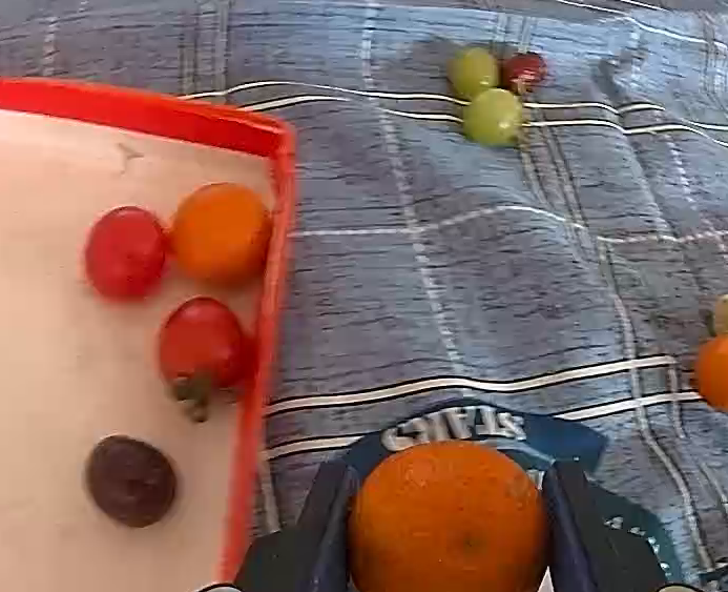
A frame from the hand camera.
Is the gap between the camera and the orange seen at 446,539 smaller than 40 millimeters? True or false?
false
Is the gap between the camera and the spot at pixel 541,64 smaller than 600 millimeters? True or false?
true
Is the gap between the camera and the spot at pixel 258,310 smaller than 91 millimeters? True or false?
false
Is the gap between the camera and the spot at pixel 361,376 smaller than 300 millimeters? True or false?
true
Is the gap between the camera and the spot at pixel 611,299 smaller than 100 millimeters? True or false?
false
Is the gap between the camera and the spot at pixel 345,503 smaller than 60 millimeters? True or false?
false
